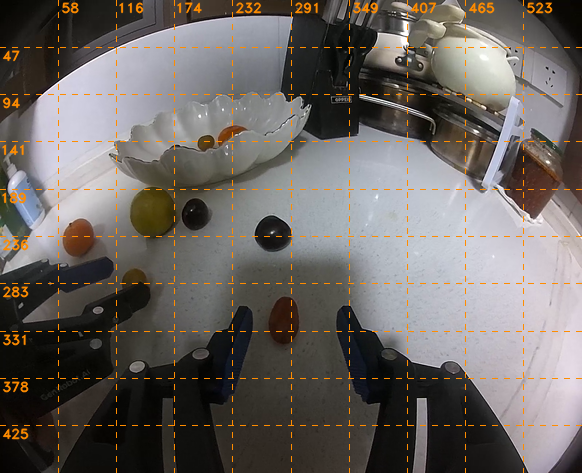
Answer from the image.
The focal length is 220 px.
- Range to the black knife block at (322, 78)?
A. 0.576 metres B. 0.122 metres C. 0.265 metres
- C. 0.265 metres
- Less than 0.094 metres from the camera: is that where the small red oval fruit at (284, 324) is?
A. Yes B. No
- B. No
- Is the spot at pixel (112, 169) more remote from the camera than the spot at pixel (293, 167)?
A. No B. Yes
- B. Yes
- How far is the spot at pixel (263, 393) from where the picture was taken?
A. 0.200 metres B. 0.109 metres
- B. 0.109 metres
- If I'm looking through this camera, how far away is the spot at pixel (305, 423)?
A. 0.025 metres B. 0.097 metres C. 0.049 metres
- B. 0.097 metres
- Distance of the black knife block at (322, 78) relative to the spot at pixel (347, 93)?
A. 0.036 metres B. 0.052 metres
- B. 0.052 metres
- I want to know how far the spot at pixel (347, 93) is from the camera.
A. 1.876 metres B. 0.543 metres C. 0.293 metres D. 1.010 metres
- C. 0.293 metres
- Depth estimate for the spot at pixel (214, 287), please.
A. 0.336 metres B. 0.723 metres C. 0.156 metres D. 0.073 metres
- C. 0.156 metres
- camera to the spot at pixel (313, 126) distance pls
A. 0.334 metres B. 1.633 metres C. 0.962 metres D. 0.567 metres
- A. 0.334 metres
